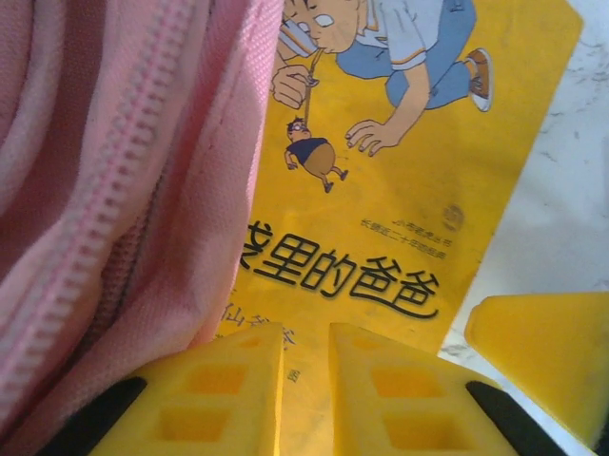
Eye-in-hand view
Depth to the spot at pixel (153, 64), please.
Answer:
2.4 inches
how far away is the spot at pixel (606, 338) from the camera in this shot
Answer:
3.0 inches
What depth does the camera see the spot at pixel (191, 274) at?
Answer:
3.1 inches
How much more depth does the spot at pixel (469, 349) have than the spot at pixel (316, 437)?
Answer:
1.0 inches
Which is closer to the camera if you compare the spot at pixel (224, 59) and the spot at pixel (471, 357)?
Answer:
the spot at pixel (224, 59)
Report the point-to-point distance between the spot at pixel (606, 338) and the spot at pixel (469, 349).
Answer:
3.4 inches
